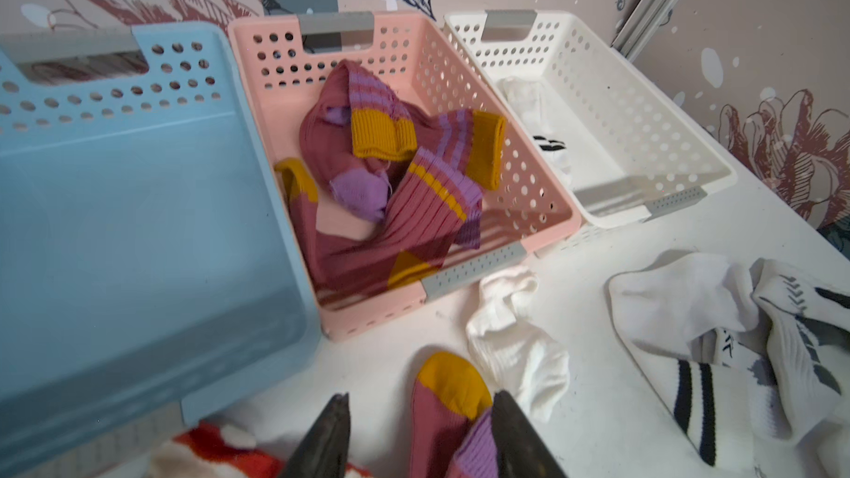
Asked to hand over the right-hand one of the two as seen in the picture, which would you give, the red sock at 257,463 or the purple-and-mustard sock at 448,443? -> The purple-and-mustard sock.
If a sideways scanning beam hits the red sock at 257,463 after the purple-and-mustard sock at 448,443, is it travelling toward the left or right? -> Left.
